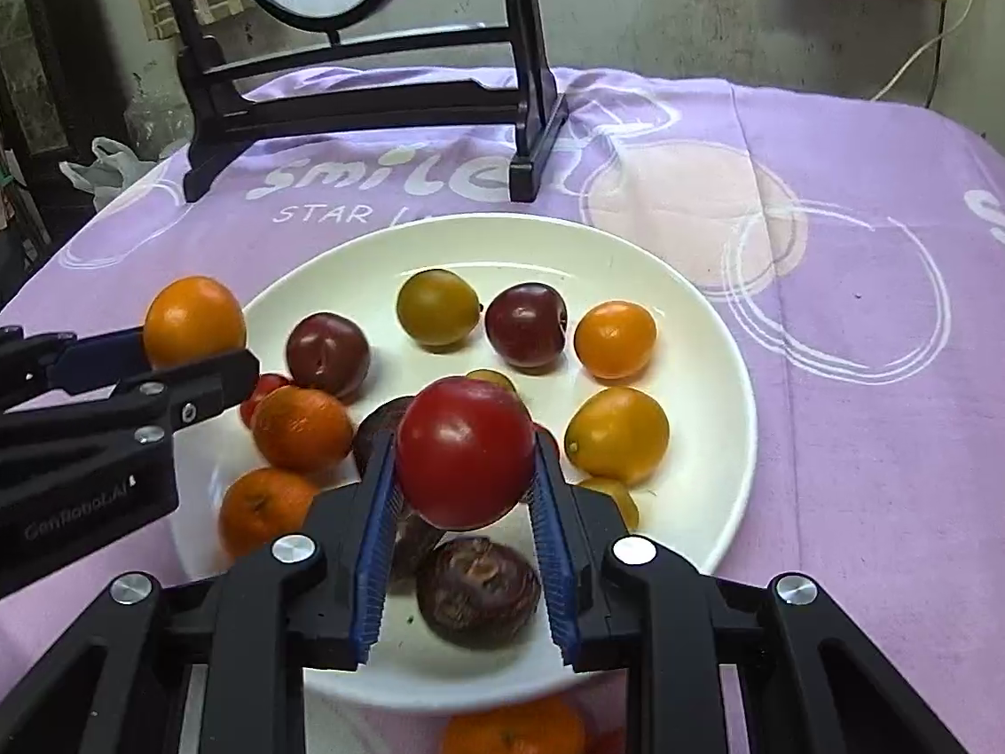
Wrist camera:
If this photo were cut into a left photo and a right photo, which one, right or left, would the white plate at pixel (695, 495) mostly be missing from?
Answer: Left.
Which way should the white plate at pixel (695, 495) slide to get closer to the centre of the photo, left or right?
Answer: Left.
